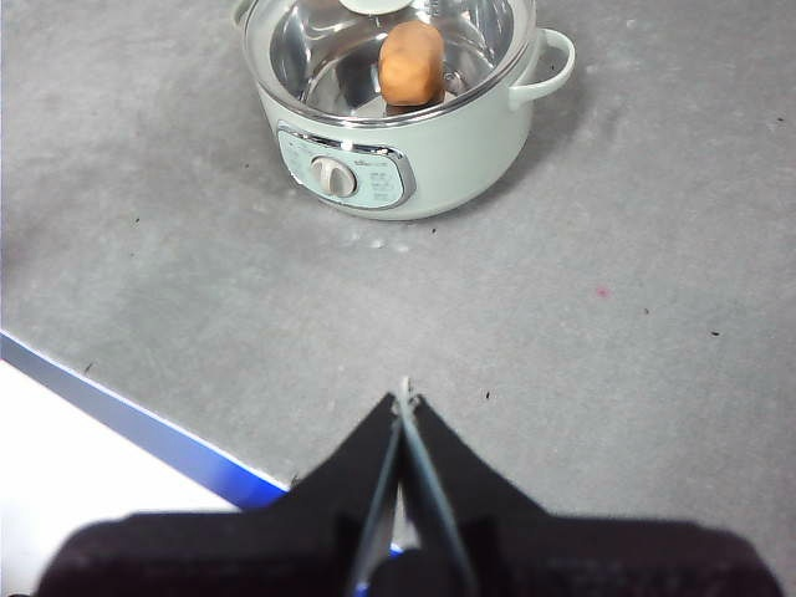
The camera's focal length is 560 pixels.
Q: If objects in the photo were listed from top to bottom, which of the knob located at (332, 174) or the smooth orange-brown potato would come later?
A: The knob.
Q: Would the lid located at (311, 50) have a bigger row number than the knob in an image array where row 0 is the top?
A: No.
